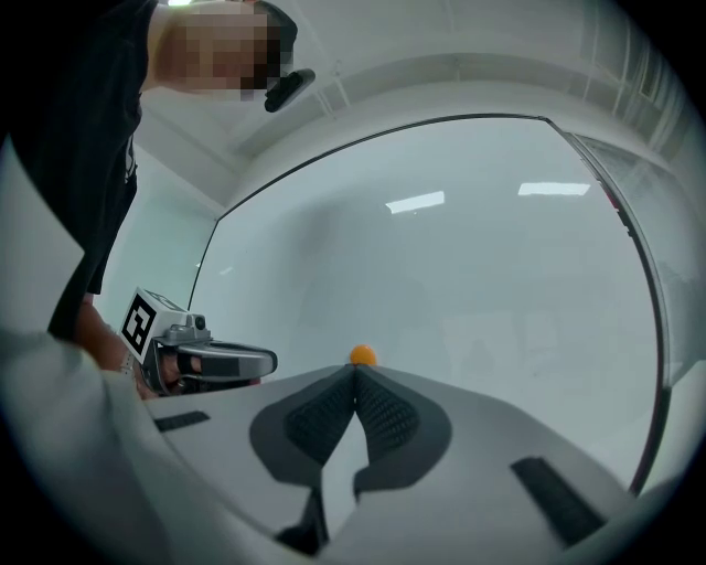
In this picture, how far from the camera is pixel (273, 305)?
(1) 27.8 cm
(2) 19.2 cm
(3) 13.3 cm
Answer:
1
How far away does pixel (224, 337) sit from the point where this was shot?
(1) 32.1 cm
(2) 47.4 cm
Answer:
1
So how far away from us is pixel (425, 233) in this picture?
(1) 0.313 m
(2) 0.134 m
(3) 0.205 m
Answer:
3
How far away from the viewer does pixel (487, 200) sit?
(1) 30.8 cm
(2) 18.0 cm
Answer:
2
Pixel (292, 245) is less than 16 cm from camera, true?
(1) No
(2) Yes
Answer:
1
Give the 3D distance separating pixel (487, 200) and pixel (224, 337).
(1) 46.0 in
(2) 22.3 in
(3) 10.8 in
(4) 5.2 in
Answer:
2
